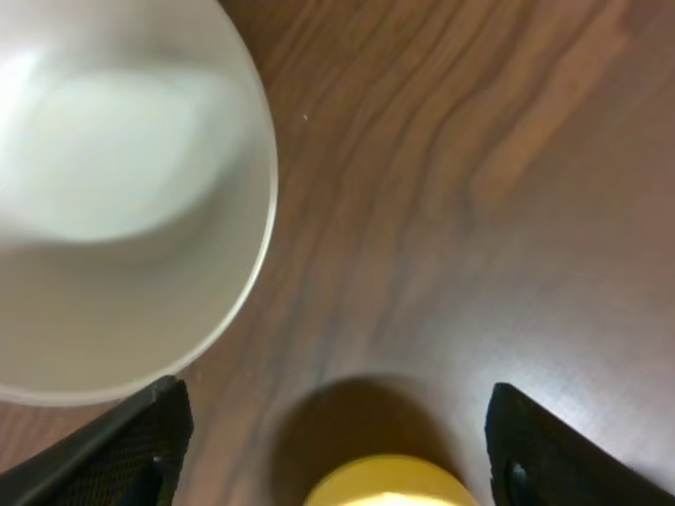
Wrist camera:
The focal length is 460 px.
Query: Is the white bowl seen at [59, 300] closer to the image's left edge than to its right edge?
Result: Yes
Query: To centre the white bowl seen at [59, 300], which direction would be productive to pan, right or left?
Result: Left
